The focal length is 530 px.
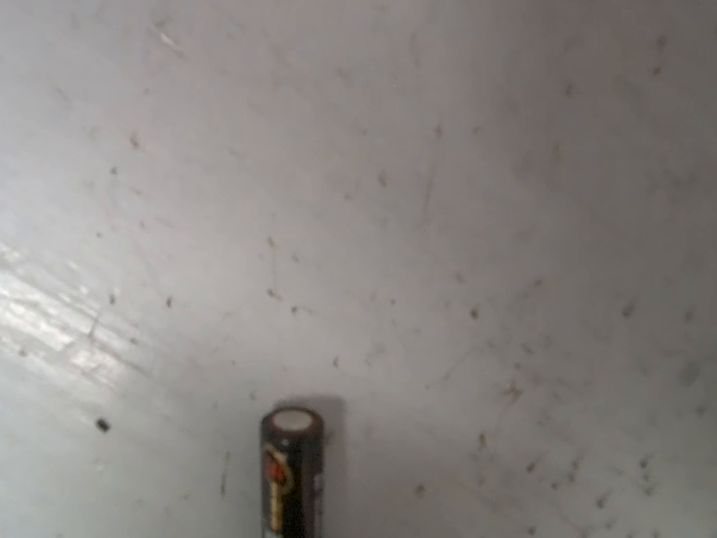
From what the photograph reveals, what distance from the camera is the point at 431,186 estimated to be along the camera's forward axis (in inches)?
3.30

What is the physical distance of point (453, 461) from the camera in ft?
0.304

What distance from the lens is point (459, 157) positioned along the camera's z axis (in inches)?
3.31

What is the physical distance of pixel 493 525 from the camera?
96 millimetres

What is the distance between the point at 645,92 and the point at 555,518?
68mm

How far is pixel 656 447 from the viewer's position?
99mm

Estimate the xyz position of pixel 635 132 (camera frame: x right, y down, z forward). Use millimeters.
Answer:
(42, -19, 89)

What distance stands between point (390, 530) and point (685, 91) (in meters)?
0.081

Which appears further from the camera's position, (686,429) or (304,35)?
(686,429)

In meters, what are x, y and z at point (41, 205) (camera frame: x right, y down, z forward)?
(-0.046, -0.009, 0.072)

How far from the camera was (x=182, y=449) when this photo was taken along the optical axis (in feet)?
0.272

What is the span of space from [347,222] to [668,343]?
0.059 meters

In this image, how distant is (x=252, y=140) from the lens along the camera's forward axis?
77 mm

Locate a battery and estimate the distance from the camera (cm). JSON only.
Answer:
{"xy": [291, 517], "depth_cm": 8.0}

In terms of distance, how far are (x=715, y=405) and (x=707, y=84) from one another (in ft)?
0.166

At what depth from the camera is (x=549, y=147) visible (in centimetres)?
8.7

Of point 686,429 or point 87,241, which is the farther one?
point 686,429
